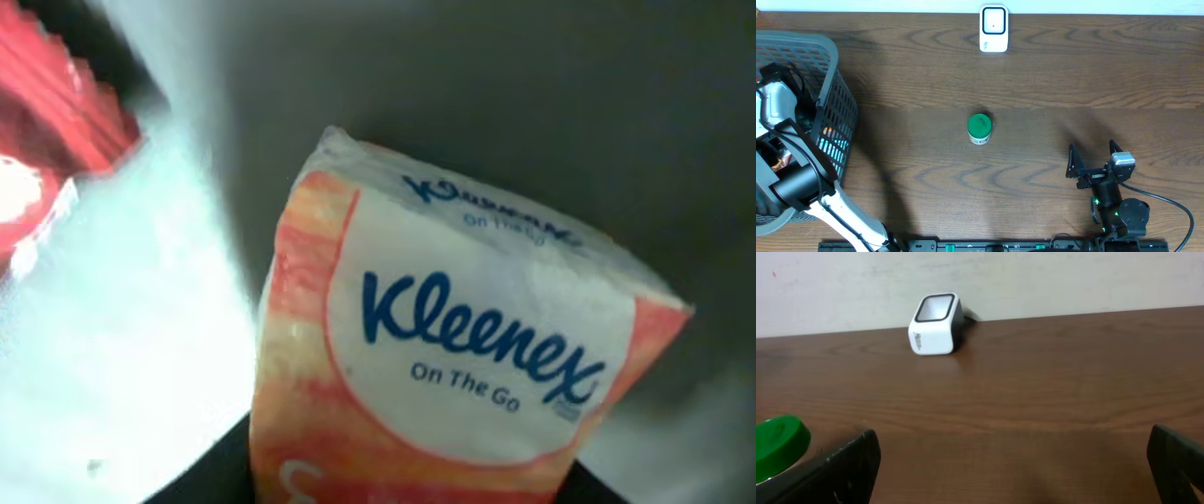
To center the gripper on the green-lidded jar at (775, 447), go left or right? From what I can see, left.
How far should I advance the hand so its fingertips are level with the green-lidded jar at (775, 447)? Around 11.1 cm to go.
